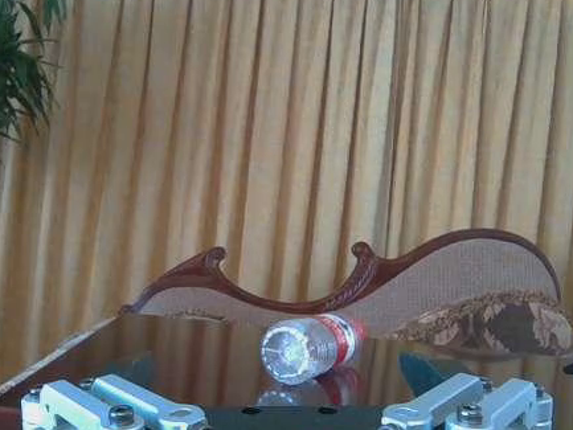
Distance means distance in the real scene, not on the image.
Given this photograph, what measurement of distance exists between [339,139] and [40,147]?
56.61 inches

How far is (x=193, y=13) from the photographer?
2544 mm

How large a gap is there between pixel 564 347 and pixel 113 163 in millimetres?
2016

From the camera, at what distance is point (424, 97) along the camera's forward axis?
2655mm

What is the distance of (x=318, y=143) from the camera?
101.36 inches

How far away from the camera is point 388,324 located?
1929 mm

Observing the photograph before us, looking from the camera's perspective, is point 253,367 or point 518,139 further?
point 518,139

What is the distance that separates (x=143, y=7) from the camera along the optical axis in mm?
2517

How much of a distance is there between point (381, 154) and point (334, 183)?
0.27 meters

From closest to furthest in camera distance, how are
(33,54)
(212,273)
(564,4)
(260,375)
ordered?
(260,375) < (212,273) < (33,54) < (564,4)

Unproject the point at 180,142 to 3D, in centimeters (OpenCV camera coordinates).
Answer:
(-51.3, -35.1, 251.6)

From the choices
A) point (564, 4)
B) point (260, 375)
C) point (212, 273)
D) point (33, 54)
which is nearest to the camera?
point (260, 375)

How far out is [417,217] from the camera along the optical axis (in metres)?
2.65

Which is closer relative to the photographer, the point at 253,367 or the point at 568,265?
the point at 253,367

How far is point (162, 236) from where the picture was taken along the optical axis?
8.202 ft

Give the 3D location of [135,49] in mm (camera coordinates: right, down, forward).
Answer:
(-729, -798, 2506)

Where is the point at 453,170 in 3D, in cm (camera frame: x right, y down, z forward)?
(82.8, -22.2, 267.1)

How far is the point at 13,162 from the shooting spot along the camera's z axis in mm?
2416

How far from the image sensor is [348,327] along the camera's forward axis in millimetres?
598

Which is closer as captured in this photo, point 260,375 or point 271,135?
point 260,375

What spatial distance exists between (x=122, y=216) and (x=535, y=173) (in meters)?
2.05

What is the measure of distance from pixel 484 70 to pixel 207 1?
4.667 ft

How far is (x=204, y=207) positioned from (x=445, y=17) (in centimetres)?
152.5
